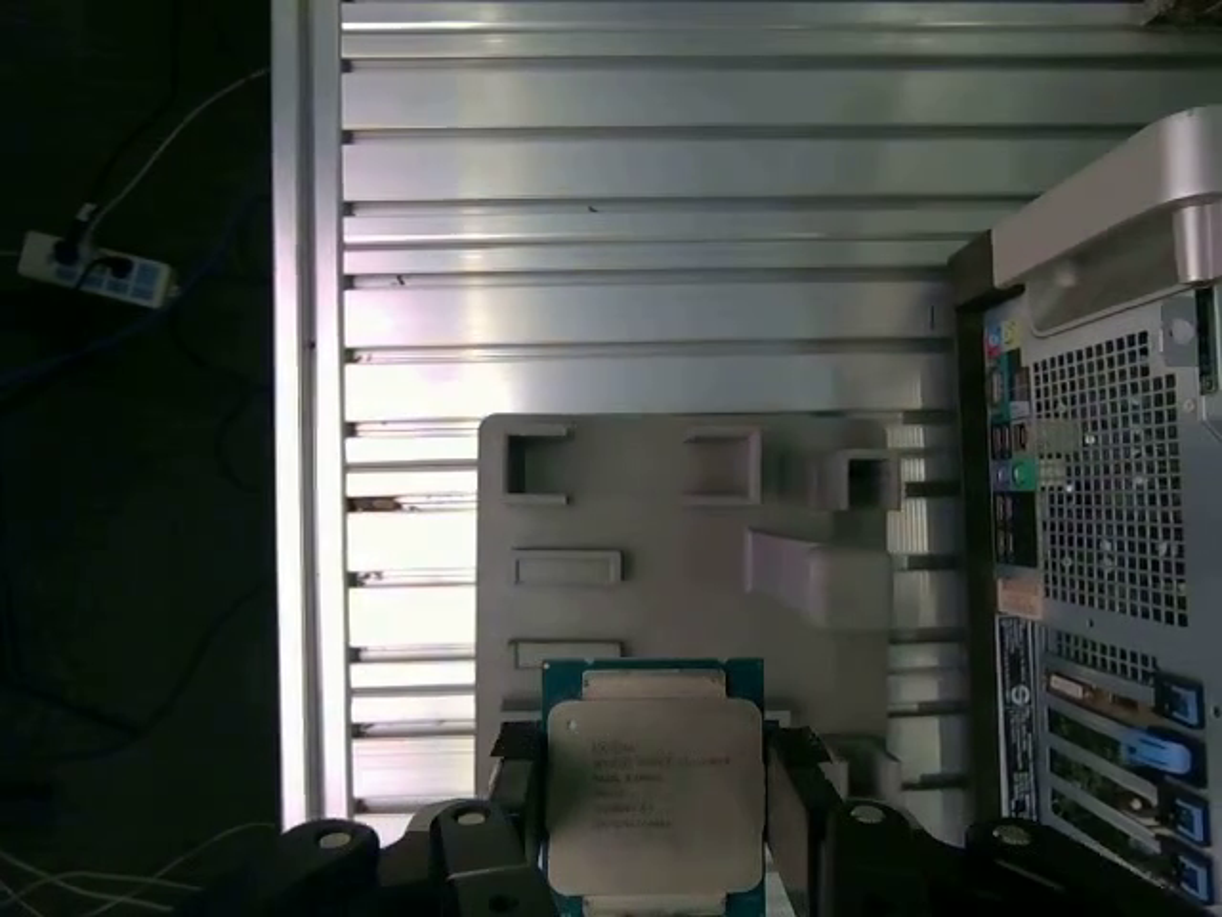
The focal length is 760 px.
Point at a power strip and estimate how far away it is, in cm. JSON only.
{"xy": [146, 287], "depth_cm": 118.2}
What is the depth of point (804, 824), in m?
0.114
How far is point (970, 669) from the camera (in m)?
0.392
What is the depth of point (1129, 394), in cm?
29.2
